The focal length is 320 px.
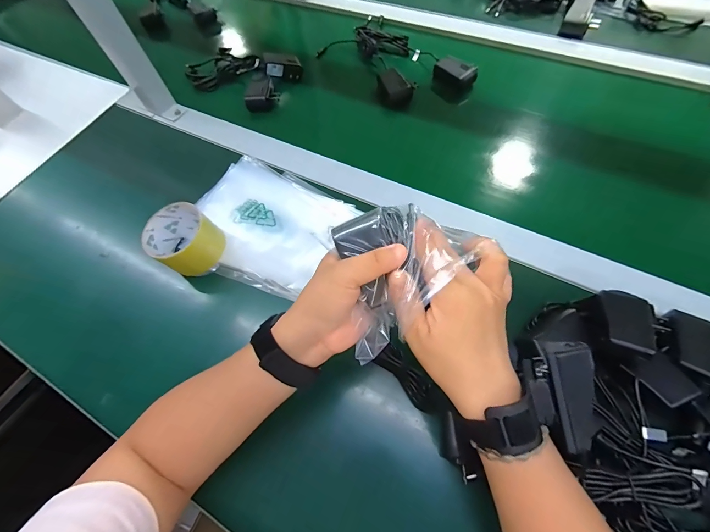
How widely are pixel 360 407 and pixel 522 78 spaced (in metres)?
0.786

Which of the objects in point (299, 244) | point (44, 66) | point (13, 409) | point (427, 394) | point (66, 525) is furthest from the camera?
point (44, 66)

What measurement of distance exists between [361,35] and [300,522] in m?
0.796

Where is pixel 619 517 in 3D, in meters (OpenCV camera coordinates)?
(0.217, 0.206, 0.265)

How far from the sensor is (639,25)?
2.070 feet

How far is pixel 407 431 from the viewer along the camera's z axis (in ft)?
1.197

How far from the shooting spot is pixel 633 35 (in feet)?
2.107

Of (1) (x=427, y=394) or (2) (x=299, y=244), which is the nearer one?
(1) (x=427, y=394)

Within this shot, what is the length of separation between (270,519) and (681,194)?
0.859 meters

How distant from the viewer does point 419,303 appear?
0.239 meters

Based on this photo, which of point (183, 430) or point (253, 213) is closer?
point (183, 430)

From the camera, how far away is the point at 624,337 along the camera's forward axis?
0.306 meters

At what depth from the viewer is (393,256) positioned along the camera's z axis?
240mm

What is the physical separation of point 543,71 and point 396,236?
70.3 centimetres

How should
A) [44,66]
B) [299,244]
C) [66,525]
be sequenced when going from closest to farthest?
[66,525]
[299,244]
[44,66]

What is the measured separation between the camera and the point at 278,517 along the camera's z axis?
33.5 cm

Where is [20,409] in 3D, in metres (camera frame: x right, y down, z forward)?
(-0.522, 0.224, 0.504)

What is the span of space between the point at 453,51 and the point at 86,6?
660 millimetres

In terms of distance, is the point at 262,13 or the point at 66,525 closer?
the point at 66,525

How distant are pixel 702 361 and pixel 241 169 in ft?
1.986

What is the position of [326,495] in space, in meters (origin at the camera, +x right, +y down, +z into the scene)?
(-0.031, 0.247, 0.348)

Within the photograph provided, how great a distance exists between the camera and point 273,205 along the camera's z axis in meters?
0.472

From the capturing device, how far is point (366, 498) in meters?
0.346
